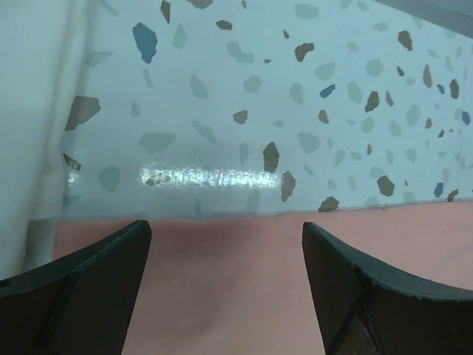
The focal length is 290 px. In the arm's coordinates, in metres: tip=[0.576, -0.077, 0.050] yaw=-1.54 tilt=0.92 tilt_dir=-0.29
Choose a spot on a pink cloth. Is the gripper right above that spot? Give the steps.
Pink cloth: at (225, 291)
Where the gripper would land: (207, 220)
Gap right in the picture ≈ 0.014 m
Gap up in the picture ≈ -0.046 m
Picture right, in the arm's axes = (cos(yaw), sin(yaw)) = (cos(-1.54), sin(-1.54)) = (0.031, -1.000)
Picture up, in the arm's axes = (-sin(yaw), cos(yaw)) = (1.000, 0.031)
Move = gap right × picture right + gap up × picture up = 0.014 × (0.031, -1.000) + (-0.046) × (1.000, 0.031) = (-0.046, -0.015) m
New position = tip + move = (0.576, -0.077) + (-0.046, -0.015) = (0.530, -0.092) m
Distance to move = √((-0.046)² + (-0.015)²) = 0.048 m
Lined up (within 0.02 m)? 0.048 ≥ 0.02, so no
